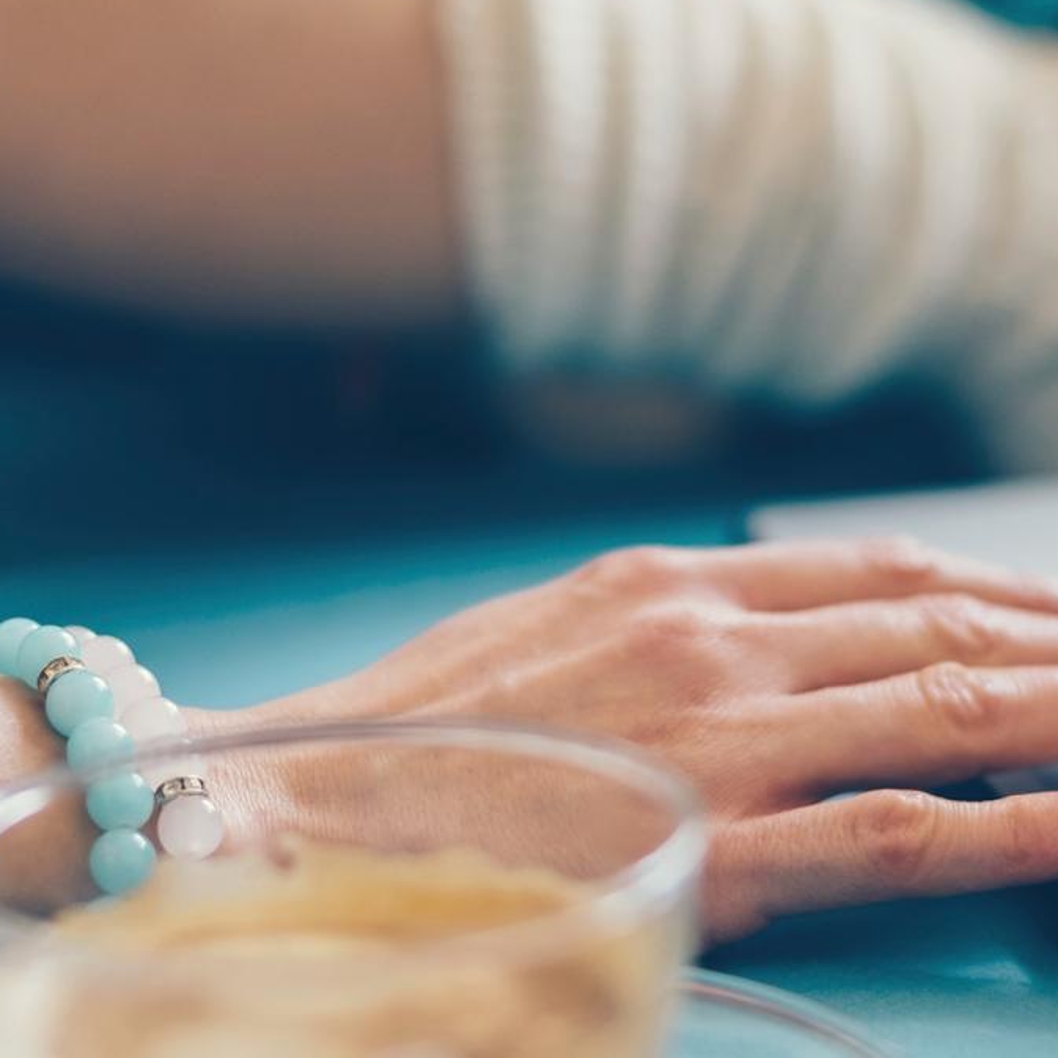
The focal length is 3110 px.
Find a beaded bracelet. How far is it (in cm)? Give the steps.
Pixel: (112, 736)
Endpoints: (32, 620), (183, 859)
Span in the image = sqrt((183 - 32)^2 + (859 - 620)^2) = 283 px
True span ≈ 4.6 cm
Distance from the camera = focal length * true span / span in the image = 3110 * 4.6 / 283 = 50.6 cm
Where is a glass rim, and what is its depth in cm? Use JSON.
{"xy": [494, 736], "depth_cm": 39.0}
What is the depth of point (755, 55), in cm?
74.3
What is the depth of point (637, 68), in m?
0.722
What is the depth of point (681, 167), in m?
0.733
